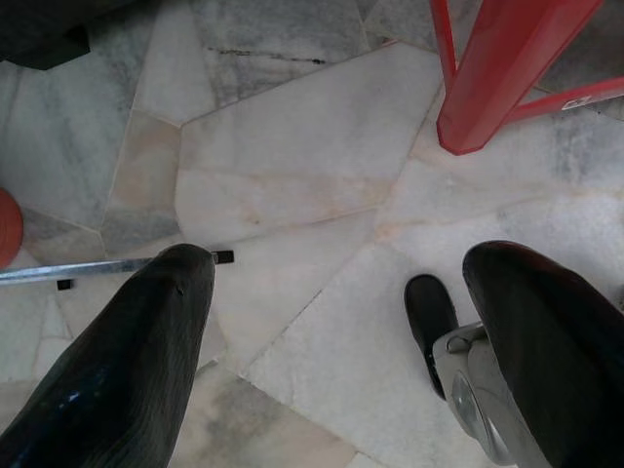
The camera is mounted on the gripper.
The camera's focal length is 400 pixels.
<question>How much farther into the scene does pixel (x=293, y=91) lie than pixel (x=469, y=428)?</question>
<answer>Subtracting the depth of pixel (x=469, y=428) from that of pixel (x=293, y=91) gives 34.2 centimetres.</answer>
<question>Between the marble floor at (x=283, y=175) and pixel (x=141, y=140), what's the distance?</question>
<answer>Between the marble floor at (x=283, y=175) and pixel (x=141, y=140), the distance is 28.2 centimetres.</answer>
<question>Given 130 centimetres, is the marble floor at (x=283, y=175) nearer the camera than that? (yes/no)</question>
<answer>yes</answer>
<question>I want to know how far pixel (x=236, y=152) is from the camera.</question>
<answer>Pixel (x=236, y=152) has a depth from the camera of 68.5 centimetres.</answer>
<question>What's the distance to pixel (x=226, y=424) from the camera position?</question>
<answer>The camera depth at pixel (x=226, y=424) is 67.8 centimetres.</answer>
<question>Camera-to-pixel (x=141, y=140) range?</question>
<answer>From the lens, pixel (x=141, y=140) is about 72.6 centimetres away.</answer>
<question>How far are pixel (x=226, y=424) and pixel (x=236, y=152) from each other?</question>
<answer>distance from pixel (x=226, y=424) to pixel (x=236, y=152) is roughly 46.8 centimetres</answer>
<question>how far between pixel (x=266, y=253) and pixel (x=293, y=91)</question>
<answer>The distance of pixel (x=266, y=253) from pixel (x=293, y=91) is about 27.7 centimetres.</answer>
